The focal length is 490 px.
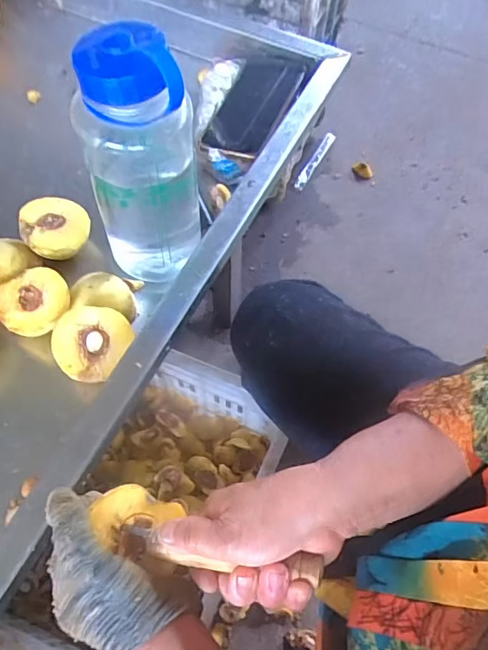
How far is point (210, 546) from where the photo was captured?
278mm

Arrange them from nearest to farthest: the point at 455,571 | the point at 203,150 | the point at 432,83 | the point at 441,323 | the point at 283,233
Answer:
the point at 455,571
the point at 203,150
the point at 441,323
the point at 283,233
the point at 432,83

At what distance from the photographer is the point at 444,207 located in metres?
1.111

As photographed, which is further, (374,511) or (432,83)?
(432,83)

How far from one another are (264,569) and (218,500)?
0.050 meters

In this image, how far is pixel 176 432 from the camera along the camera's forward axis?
67.5cm

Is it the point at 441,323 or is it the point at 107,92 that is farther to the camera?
the point at 441,323

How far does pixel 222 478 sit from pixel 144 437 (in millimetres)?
119

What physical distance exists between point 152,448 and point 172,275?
0.265 meters

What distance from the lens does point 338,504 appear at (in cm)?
27.5

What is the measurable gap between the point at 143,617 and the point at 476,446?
219 millimetres

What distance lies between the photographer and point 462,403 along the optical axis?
0.292 metres

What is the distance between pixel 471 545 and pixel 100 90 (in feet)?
1.183

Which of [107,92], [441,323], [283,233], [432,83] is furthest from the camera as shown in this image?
[432,83]

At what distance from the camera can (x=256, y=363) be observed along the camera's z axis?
44.4cm

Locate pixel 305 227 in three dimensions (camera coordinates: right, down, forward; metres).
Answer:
(0.132, -0.204, 1.072)

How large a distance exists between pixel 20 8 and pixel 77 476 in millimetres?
736

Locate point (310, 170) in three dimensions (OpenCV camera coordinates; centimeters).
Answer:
(14.9, -34.3, 114.9)

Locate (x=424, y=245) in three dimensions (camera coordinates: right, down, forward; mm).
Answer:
(381, -163, 1053)

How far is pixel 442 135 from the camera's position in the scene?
1.226m

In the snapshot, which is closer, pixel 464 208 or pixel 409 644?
pixel 409 644

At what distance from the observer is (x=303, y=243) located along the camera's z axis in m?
1.052

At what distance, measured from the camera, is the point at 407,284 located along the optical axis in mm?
997
